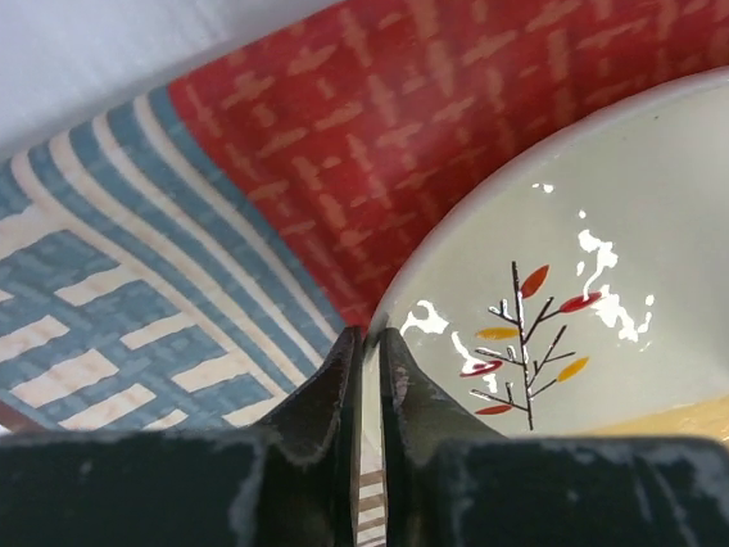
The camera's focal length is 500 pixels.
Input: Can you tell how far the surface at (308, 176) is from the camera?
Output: 12.6 centimeters
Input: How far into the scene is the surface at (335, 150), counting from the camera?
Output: 12.2 centimeters
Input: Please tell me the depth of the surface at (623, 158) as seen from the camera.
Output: 12.6 centimeters
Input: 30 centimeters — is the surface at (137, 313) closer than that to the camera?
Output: Yes
